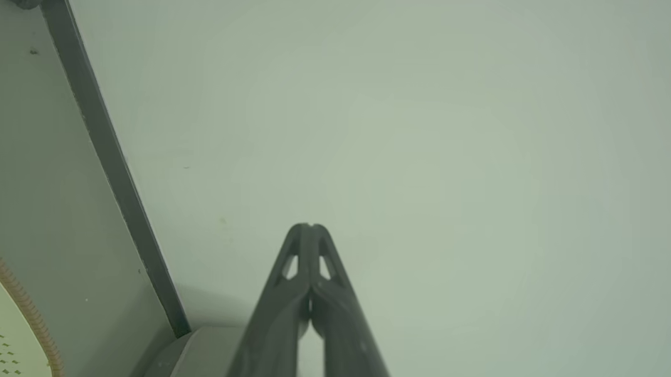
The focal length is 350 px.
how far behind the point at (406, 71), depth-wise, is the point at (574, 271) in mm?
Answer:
about 115 mm
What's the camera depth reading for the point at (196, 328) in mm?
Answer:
about 827 mm
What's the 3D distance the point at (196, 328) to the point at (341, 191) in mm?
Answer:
about 538 mm
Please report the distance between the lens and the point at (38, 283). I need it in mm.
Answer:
about 483 mm
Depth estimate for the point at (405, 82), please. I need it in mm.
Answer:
about 576 mm
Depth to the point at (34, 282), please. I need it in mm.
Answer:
about 476 mm
